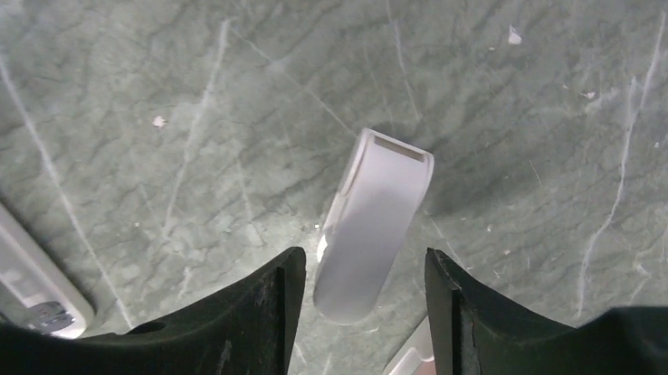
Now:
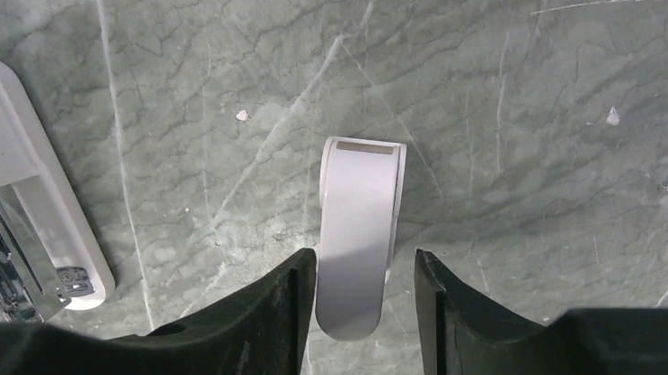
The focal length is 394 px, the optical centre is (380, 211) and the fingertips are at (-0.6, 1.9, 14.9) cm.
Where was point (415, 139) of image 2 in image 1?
[328, 105]
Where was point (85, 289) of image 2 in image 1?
[64, 321]
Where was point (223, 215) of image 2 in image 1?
[171, 222]
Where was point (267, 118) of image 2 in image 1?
[183, 119]
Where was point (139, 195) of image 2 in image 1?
[89, 221]
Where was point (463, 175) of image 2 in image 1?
[385, 129]
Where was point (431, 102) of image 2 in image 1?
[332, 65]
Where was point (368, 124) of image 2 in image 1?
[279, 101]
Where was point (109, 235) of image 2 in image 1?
[73, 265]
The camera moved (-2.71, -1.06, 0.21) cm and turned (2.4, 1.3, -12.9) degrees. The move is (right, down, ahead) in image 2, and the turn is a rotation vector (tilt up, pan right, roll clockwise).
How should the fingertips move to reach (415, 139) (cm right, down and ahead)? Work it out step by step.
In image 1: (328, 105)
Lens distortion: small
Without the rotation = (328, 105) rotated by (-2.4, -1.3, 12.9) degrees = (343, 112)
Disparity in x = 343 - 415 = -72 px
Pixels from centre = 343 - 380 = -37 px
Depth = (focal length × move right - pixels from centre × move ahead) / disparity = (394 × (-2.71) - (-37) × 0.21) / (-72) = (-1067.74 - (-7.77)) / (-72) = -1059.97 / (-72) = 14.7 cm
Right of the camera = (x - centre x) × depth / focal length = (415 - 380) × 14.7 / 394 = 1.3 cm
Down from the camera = (y - centre y) × depth / focal length = (139 - 211) × 14.7 / 394 = -2.7 cm
Offset = (right, down, depth) - fingertips = (1.3, -2.7, 14.7) - (-0.6, 1.9, 14.9) = (1.9, -4.6, -0.2) cm
If I closed now, would that point be between the fingertips? no
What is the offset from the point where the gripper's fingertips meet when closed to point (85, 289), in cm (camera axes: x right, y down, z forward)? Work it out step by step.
In image 1: (64, 321)
Lens distortion: small
Without the rotation = (64, 321) rotated by (-2.4, -1.3, 12.9) degrees = (27, 264)
Disparity in x = 27 - 85 = -58 px
Pixels from centre = 27 - 380 = -353 px
Depth = (focal length × move right - pixels from centre × move ahead) / disparity = (394 × (-2.71) - (-353) × 0.21) / (-58) = (-1067.74 - (-74.13)) / (-58) = -993.61 / (-58) = 17.1 cm
Right of the camera ≈ -12.9 cm
Down from the camera ≈ 3.5 cm
Offset = (right, down, depth) - fingertips = (-12.9, 3.5, 17.1) - (-0.6, 1.9, 14.9) = (-12.3, 1.6, 2.2) cm
If I closed now, would that point be between the fingertips? no
